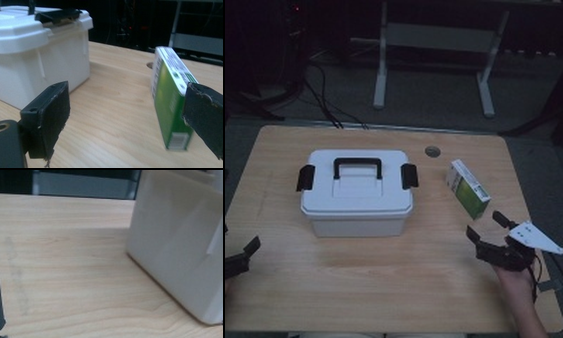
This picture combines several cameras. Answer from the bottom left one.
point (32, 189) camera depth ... 149.9 centimeters
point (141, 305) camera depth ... 24.3 centimeters
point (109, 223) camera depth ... 43.5 centimeters
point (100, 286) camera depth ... 25.8 centimeters
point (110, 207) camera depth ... 51.7 centimeters
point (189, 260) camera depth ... 23.4 centimeters
